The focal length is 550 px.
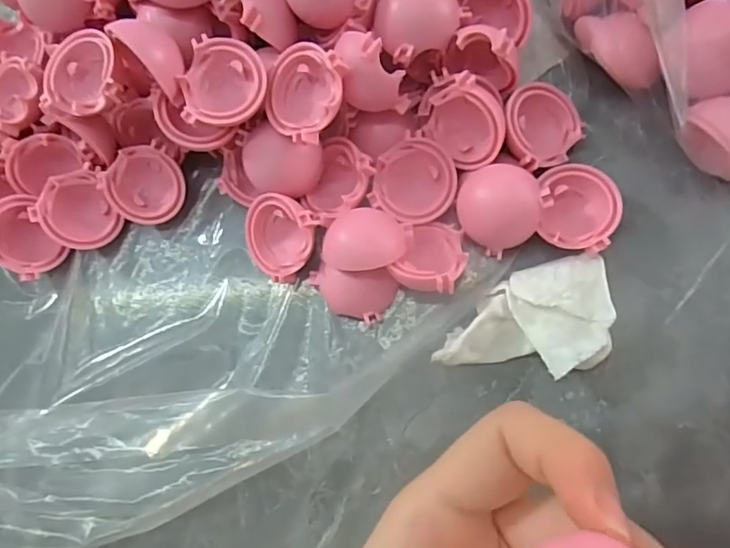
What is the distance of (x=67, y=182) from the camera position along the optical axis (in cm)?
20.8

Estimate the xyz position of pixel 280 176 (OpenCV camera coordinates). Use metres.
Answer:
(-0.030, -0.035, 0.193)

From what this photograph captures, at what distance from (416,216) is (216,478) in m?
0.113

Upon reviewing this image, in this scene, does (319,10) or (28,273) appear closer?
(319,10)

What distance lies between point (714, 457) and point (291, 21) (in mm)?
206

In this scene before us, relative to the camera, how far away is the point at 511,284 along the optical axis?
189mm

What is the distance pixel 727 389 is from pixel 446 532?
0.113 meters

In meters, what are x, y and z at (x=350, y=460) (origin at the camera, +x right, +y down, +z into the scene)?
(-0.005, 0.066, 0.194)

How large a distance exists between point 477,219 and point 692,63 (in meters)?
0.079

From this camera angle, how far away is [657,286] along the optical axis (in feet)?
0.634

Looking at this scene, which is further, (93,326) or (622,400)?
(93,326)

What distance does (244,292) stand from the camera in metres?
0.210

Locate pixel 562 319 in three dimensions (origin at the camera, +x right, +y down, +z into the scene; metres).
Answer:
(0.066, 0.015, 0.183)

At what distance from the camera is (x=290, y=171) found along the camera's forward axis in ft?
0.637

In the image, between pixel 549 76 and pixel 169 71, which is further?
pixel 549 76

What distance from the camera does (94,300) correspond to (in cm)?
21.6

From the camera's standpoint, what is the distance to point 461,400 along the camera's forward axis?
19.4cm

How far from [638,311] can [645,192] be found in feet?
0.143

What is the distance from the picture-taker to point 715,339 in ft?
0.615

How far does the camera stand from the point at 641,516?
182mm

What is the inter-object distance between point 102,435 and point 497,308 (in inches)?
5.23
